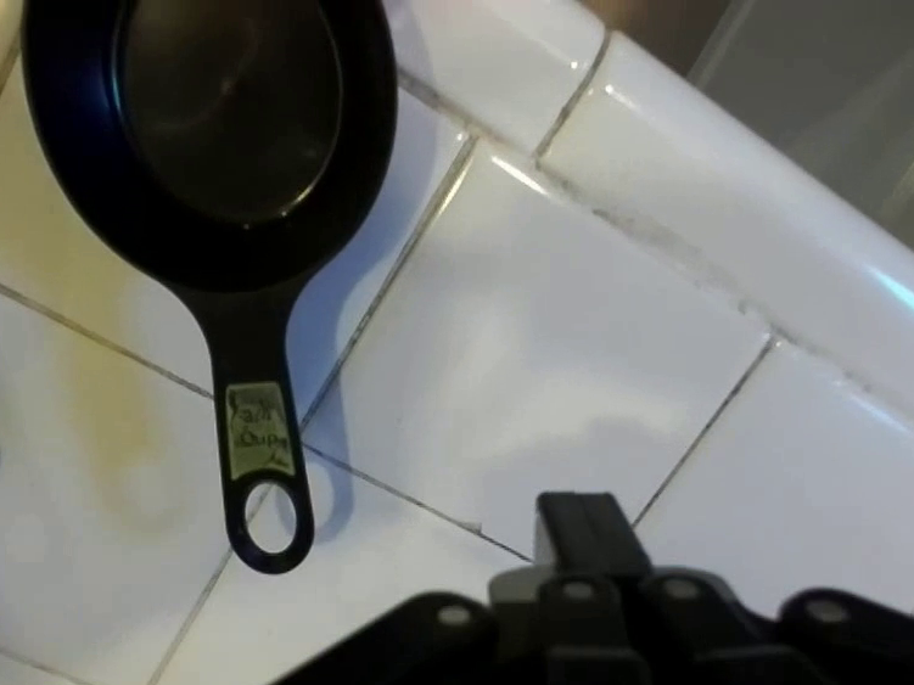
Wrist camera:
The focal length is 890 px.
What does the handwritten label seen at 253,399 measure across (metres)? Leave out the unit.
0.015
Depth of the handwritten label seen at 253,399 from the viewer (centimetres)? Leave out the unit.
22.5
